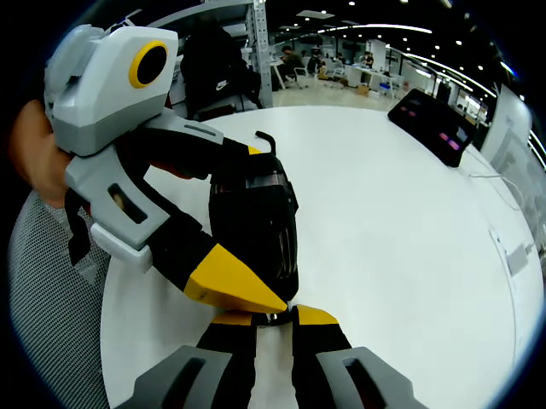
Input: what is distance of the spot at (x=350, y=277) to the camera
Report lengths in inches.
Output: 5.3 inches.
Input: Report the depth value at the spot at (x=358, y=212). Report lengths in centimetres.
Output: 17.6 centimetres.
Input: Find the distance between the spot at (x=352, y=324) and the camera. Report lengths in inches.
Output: 4.4 inches.
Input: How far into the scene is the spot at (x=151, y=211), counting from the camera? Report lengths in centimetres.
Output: 7.0 centimetres.
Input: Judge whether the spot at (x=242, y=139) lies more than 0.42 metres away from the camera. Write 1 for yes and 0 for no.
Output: 0
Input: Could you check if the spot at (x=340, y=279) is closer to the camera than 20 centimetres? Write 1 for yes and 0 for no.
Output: 1
